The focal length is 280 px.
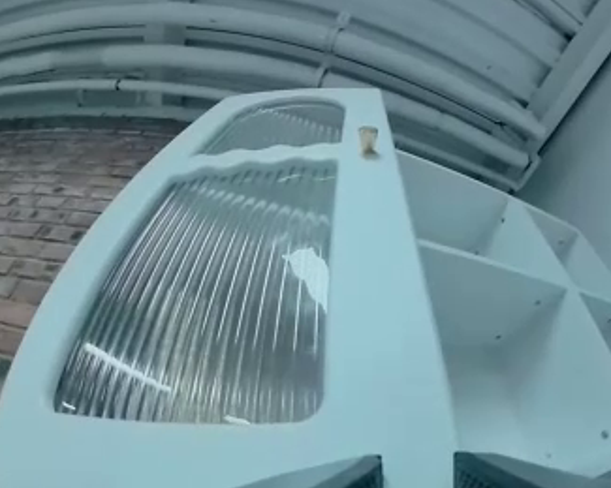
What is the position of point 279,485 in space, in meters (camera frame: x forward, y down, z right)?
(0.065, 0.067, -0.013)

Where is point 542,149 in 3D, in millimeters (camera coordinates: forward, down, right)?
(1225, -617, 1221)

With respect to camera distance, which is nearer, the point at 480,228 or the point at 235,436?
the point at 235,436

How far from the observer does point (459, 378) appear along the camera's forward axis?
0.460 m

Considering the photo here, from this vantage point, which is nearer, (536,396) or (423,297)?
(423,297)

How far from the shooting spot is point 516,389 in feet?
1.371

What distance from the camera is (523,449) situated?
0.332m

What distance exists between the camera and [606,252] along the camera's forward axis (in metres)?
0.705

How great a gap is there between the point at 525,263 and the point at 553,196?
95.5 cm

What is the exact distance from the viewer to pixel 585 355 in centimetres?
29.2

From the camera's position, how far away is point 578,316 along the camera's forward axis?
333mm

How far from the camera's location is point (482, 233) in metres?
0.683

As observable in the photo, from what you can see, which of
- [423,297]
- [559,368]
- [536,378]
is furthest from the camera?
[536,378]

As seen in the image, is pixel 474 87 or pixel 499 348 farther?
pixel 474 87

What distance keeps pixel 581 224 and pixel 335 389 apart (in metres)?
1.378

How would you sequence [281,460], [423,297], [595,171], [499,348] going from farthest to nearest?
[595,171], [499,348], [423,297], [281,460]

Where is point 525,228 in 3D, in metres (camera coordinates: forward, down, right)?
(0.537, -0.066, 0.495)

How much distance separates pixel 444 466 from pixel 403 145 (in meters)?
1.290

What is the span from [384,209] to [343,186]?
3.8cm

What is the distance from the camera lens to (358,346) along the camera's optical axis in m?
0.123

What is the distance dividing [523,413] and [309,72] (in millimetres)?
1276

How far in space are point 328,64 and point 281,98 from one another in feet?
2.610

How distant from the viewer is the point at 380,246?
0.523 ft
